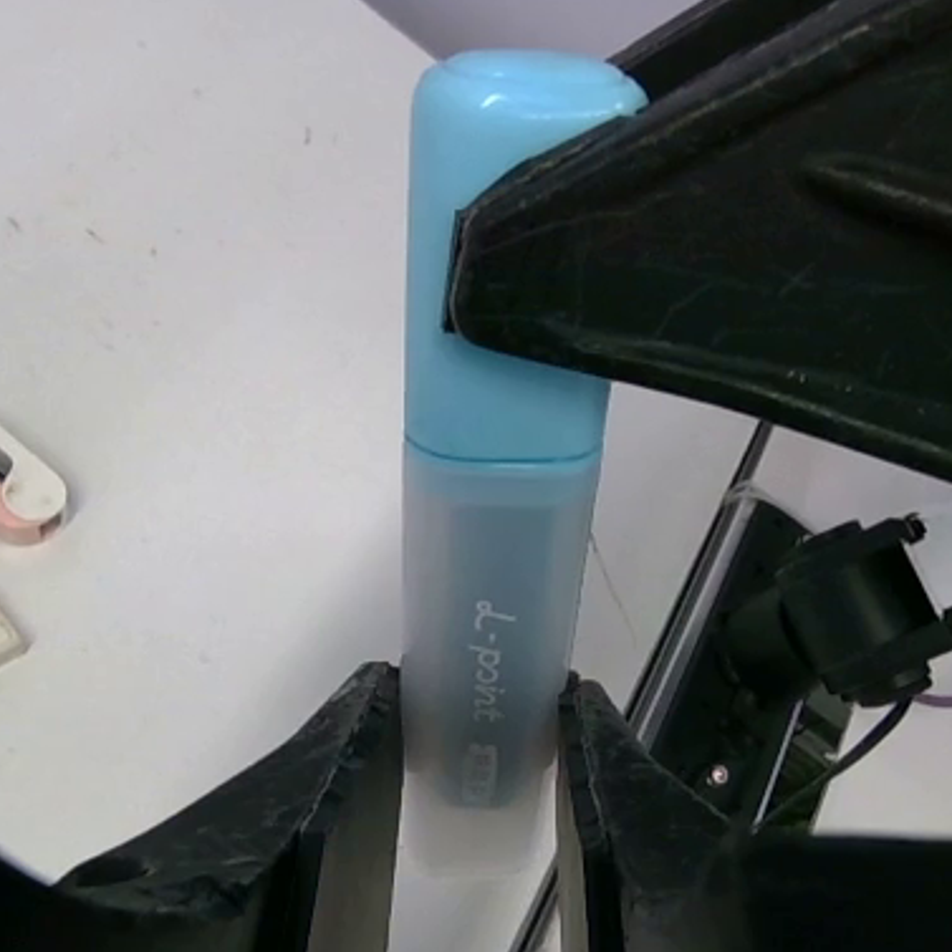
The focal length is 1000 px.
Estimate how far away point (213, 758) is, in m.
0.445
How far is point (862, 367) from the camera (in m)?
0.103
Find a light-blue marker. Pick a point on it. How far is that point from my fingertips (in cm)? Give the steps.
Where the fingertips would meet: pixel (479, 693), depth ≈ 14.9 cm
Light-blue marker: pixel (506, 433), depth ≈ 11.1 cm
Forward = object depth − fingertip depth = 11.1 − 14.9 = -3.8 cm
Right of the fingertips ≈ 0.4 cm
Down from the fingertips ≈ -3.3 cm
Distance = √(forward² + right² + down²) = √((-3.8)² + 0.4² + (-3.3)²) = 5.0 cm
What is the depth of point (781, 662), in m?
0.531
